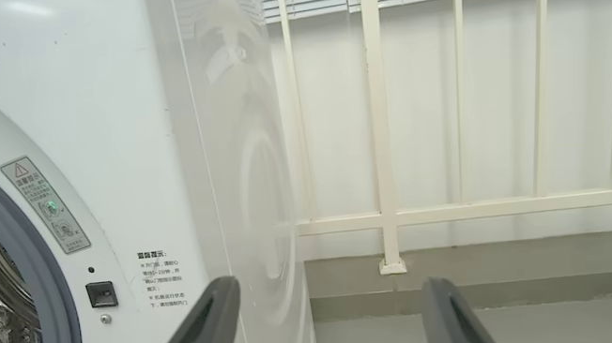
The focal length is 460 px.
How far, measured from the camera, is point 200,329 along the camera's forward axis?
0.089m

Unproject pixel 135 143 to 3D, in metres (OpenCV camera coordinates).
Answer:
(-0.118, -0.018, 0.326)

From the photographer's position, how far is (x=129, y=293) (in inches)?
13.71

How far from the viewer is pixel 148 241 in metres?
0.337

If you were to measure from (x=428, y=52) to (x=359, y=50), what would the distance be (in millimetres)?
186

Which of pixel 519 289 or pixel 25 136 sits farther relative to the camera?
pixel 519 289

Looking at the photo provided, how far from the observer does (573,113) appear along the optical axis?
125.0 centimetres

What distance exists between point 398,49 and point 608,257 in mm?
793

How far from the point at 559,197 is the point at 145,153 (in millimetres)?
1194

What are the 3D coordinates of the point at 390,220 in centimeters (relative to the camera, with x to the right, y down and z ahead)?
(22.9, 13.7, 128.5)

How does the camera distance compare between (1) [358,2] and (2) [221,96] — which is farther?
(1) [358,2]

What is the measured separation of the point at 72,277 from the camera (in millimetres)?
371

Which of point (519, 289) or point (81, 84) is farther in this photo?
point (519, 289)

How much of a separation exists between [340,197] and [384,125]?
0.820 ft

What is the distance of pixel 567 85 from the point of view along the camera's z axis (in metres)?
1.244

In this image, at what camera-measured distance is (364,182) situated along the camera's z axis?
1.331 meters

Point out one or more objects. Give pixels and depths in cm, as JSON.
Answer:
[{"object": "white railing", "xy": [542, 67], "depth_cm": 120.0}]

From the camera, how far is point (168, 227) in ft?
1.098
